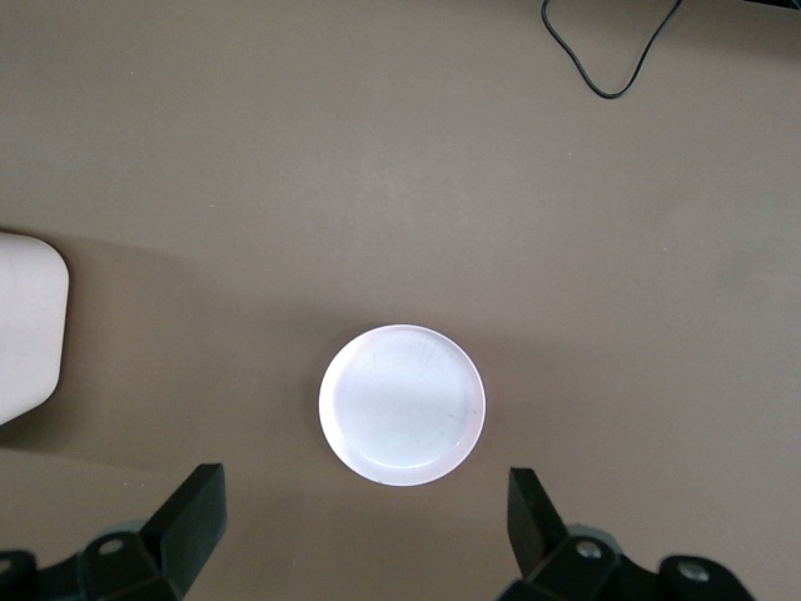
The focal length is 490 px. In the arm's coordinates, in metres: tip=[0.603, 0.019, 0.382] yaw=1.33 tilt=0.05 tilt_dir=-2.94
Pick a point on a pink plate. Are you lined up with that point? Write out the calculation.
Pink plate: pixel (402, 405)
Spot straight below the gripper: (398, 332)
Error right in the image: about 0.004 m
Error up in the image: about -0.084 m
Image right, in the arm's axes = (cos(yaw), sin(yaw)) = (cos(1.33), sin(1.33)) = (0.238, 0.971)
Image up, in the arm's axes = (-sin(yaw), cos(yaw)) = (-0.971, 0.238)
Move = error right * image right + error up * image up = 0.004 * (0.238, 0.971) + (-0.084) * (-0.971, 0.238) = (0.083, -0.016) m
Goal = tip + move = (0.603, 0.019) + (0.083, -0.016) = (0.686, 0.003) m
Distance to move = sqrt(0.083^2 + (-0.016)^2) = 0.085 m
Lined up (within 0.02 m)? 0.085 >= 0.02, so no
